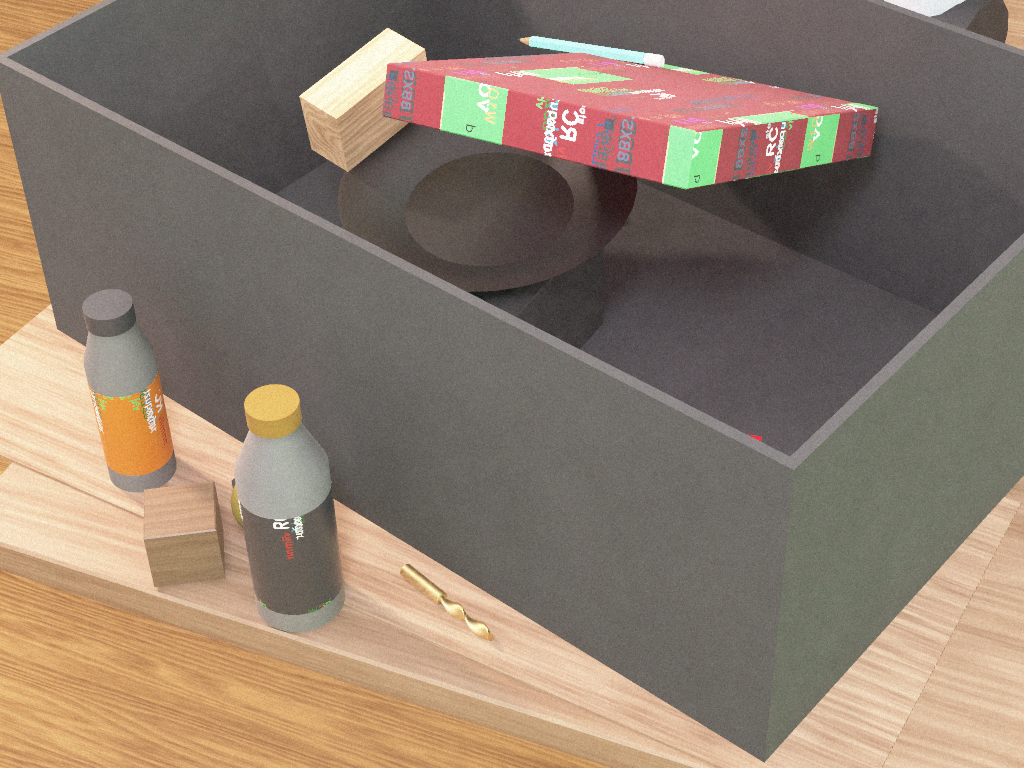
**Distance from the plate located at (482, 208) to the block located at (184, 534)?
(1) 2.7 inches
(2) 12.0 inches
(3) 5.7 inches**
2

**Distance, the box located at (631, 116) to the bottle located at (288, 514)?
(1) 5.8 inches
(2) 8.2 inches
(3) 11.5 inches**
3

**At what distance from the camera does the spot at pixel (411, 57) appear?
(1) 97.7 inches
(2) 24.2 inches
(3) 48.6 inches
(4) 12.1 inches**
3

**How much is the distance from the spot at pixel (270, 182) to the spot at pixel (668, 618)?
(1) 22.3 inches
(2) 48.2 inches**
1

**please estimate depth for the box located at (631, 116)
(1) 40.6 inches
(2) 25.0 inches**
1

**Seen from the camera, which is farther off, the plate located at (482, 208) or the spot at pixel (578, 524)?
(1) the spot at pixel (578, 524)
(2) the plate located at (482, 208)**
2

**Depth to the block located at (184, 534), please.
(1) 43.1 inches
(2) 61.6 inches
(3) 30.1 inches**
1

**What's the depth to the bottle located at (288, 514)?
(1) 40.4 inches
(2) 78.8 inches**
1

